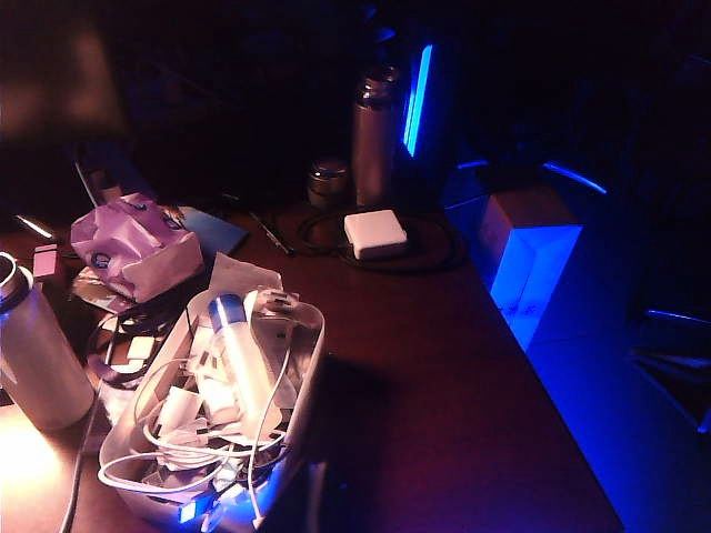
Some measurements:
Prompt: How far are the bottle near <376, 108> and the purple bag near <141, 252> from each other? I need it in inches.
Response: about 14.3 in

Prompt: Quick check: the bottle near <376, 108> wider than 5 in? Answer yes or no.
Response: no

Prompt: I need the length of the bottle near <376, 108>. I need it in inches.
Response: about 8.3 in

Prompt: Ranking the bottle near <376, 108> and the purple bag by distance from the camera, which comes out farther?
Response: the bottle

